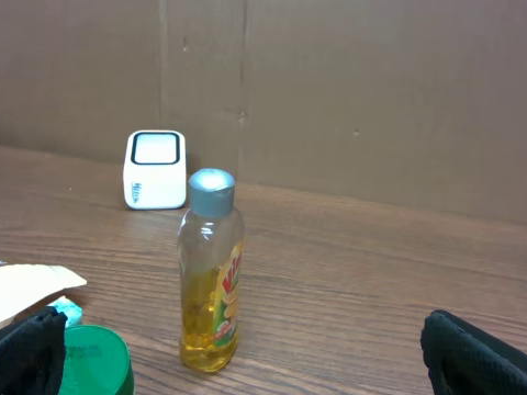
Operator: Suppose the image is mirrored so that its left and right trade places. Is the green-lidded jar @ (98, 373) then on the left or right side?
Robot: right
Operator: If the image is rotated 180 degrees, which side of the green-lidded jar does the bottle @ (210, 235) end up on: left or right?
Robot: left
Operator: Reading the picture as a north-up map, is the green-lidded jar further south than the bottle @ (210, 235)?
Robot: yes
Operator: Reading the picture upward from its lower edge, which comes last, the green-lidded jar or the bottle @ (210, 235)?
Robot: the bottle
